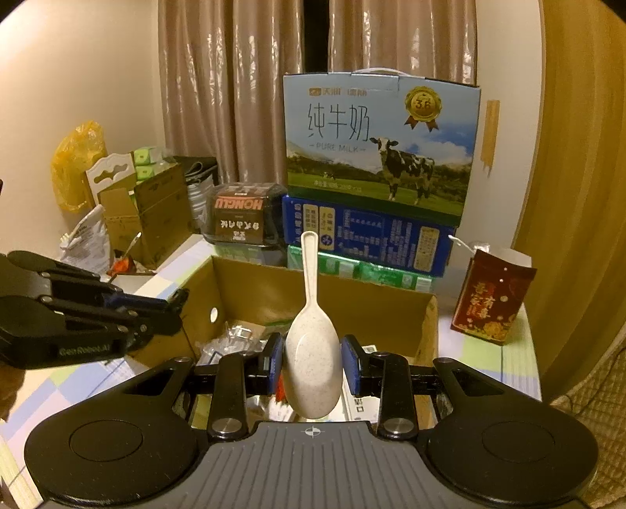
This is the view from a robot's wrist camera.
What's the as-the-crow-flies distance from point (412, 350) to point (170, 118) (m)?
=> Roughly 2.08 m.
which is deeper point (260, 139) or the speckled white rice spoon @ (311, 352)
=> Point (260, 139).
Say whether the red paper bag @ (491, 300) sits closer to the lens than point (170, 118) does.
=> Yep.
From where the camera is, is point (112, 95) the more distant one compared to point (544, 144)?
=> Yep.
For this photo, is point (412, 350) or point (265, 56) closer to the camera?
=> Point (412, 350).
In this image, is point (258, 116) over 0.6 m away from the camera?
=> Yep.
